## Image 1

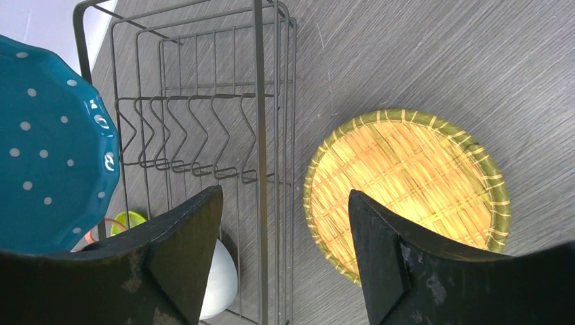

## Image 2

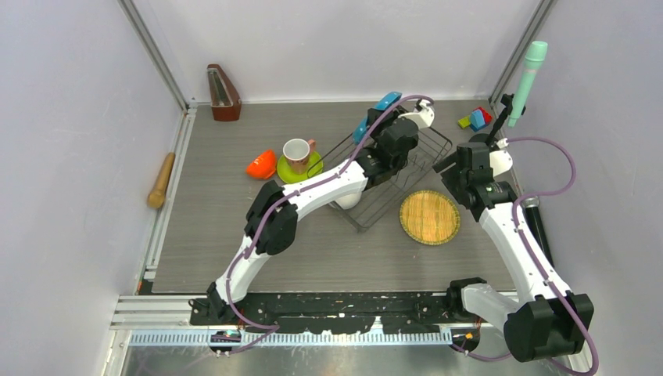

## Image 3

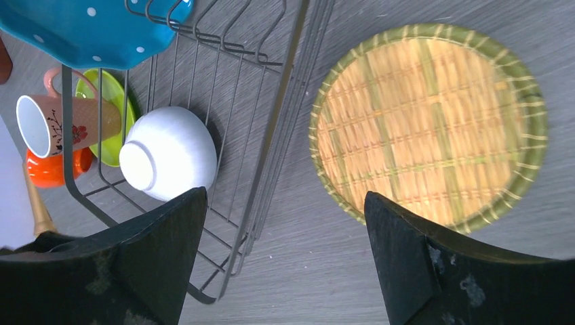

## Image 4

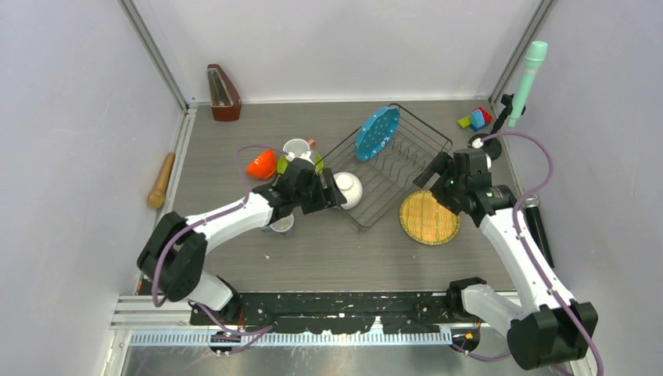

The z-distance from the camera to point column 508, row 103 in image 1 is 23 cm.
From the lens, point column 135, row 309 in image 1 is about 7 cm away.
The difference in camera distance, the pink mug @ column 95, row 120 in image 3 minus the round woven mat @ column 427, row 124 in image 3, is 16 cm.
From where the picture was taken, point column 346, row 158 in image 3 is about 28 cm away.
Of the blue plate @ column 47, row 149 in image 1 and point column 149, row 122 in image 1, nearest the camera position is the blue plate @ column 47, row 149 in image 1.
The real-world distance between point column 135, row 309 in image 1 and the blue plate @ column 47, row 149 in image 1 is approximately 30 cm.
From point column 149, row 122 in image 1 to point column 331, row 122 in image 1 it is 30 cm.
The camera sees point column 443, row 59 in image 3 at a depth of 22 cm.
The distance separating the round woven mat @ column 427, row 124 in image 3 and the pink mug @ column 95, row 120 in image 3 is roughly 42 cm.
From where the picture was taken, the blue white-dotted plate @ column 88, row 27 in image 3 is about 26 cm away.
